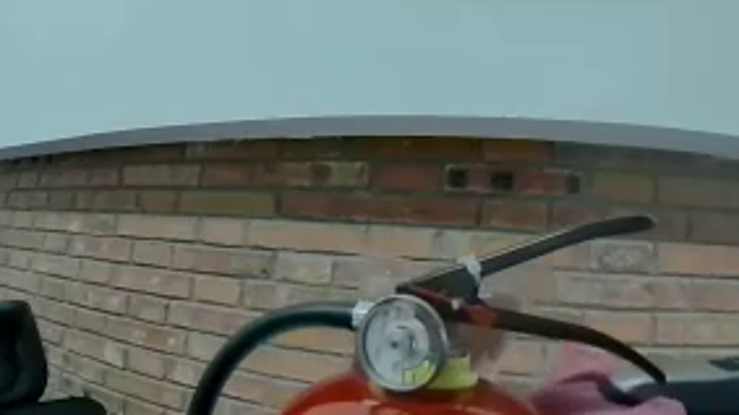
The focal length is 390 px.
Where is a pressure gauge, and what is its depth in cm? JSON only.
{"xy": [403, 335], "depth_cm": 14.7}
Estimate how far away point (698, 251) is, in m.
0.551
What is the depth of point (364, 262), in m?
0.678
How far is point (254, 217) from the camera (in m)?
0.735
